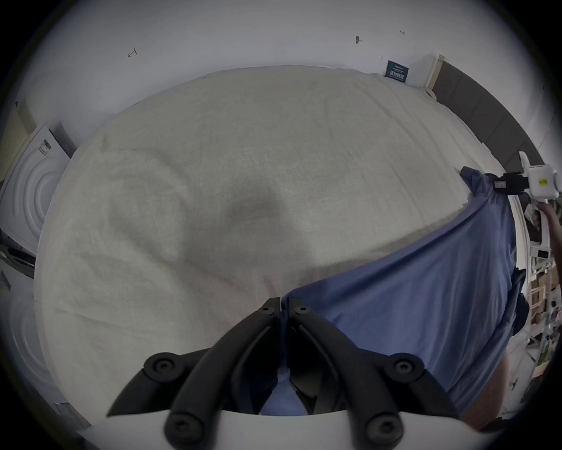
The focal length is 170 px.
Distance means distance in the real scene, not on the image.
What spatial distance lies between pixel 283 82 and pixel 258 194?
0.38 metres

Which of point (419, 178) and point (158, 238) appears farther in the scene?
point (419, 178)

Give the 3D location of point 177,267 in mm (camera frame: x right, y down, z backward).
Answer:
(-96, 39, -132)

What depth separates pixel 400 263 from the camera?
0.14m

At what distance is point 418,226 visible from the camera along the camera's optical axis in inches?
6.14

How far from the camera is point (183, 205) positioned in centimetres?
15.9

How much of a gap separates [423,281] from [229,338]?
185 mm

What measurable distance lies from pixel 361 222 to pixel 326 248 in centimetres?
4.8

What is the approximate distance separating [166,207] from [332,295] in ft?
0.62

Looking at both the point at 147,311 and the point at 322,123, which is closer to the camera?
the point at 147,311

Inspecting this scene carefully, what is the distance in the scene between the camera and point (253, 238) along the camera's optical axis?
0.480 feet

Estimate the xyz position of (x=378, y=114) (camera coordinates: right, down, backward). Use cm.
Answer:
(20.7, -23.8, -26.6)

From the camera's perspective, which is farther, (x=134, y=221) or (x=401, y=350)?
(x=134, y=221)

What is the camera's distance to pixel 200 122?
0.763ft

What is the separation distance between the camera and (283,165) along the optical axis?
183 mm

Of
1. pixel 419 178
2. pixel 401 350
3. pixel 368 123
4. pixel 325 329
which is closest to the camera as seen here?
pixel 325 329

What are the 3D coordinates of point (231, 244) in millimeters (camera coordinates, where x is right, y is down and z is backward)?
(-45, 17, -143)

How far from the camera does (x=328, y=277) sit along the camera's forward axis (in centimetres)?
13.0

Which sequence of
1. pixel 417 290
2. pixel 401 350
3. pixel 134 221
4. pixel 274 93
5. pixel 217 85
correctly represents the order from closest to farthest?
pixel 401 350 → pixel 417 290 → pixel 134 221 → pixel 274 93 → pixel 217 85

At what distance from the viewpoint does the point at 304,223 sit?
0.502 feet

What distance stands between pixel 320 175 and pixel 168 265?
0.602ft

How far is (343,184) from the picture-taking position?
0.17 meters

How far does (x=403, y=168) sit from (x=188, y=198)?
0.29 m
